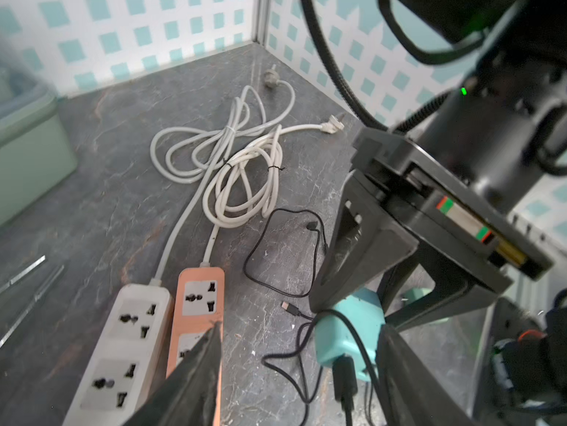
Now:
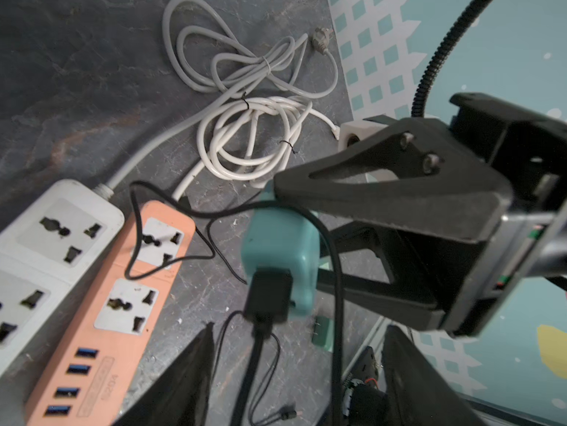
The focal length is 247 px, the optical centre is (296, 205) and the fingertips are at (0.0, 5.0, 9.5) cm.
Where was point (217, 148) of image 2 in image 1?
[222, 209]
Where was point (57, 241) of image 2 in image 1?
[132, 326]
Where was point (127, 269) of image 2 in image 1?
[184, 325]
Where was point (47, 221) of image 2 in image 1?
[123, 317]
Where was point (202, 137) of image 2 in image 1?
[207, 208]
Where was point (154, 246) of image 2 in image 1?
[197, 301]
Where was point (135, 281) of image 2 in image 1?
[193, 332]
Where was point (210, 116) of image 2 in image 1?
[207, 191]
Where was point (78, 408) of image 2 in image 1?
out of view
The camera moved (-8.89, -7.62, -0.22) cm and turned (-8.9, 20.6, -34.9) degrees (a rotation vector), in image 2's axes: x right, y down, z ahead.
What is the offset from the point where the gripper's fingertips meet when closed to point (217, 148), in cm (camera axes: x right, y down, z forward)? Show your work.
Same point in image 1: (222, 209)
Lens distortion: small
Without the rotation = (222, 209) rotated by (8.9, -20.6, 34.9) degrees = (138, 86)
Parallax in x = 138 − 217 = -79 px
Pixels from centre = 138 − 296 = -158 px
Depth = (focal length × move right − pixels from centre × move ahead) ÷ parallax = (247 × (-8.89) − (-158) × (-0.22)) ÷ (-79) = (-2195.83 − 34.76) ÷ (-79) = -2230.59 ÷ (-79) = 28.2 cm
Right of the camera ≈ -9.0 cm
Down from the camera ≈ -6.1 cm
Offset = (right, down, depth) − fingertips = (-9.0, -6.1, 28.2) − (0.0, 5.0, 9.5) = (-9.0, -11.1, 18.7) cm
Between the fingers? no
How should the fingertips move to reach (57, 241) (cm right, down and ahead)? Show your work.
Same point in image 1: (132, 326)
Lens distortion: small
Without the rotation = (132, 326) rotated by (8.9, -20.6, 34.9) degrees = (-85, 133)
Parallax in x = -85 − 57 = -142 px
Pixels from centre = -85 − 296 = -381 px
Depth = (focal length × move right − pixels from centre × move ahead) ÷ parallax = (247 × (-8.89) − (-381) × (-0.22)) ÷ (-142) = (-2195.83 − 83.82) ÷ (-142) = -2279.65 ÷ (-142) = 16.1 cm
Right of the camera = (x − centre x) × depth ÷ focal length = (57 − 296) × 16.1 ÷ 247 = -15.6 cm
Down from the camera = (y − centre y) × depth ÷ focal length = (241 − 205) × 16.1 ÷ 247 = 2.3 cm
Offset = (right, down, depth) − fingertips = (-15.6, 2.3, 16.1) − (0.0, 5.0, 9.5) = (-15.6, -2.7, 6.6) cm
Between the fingers? no
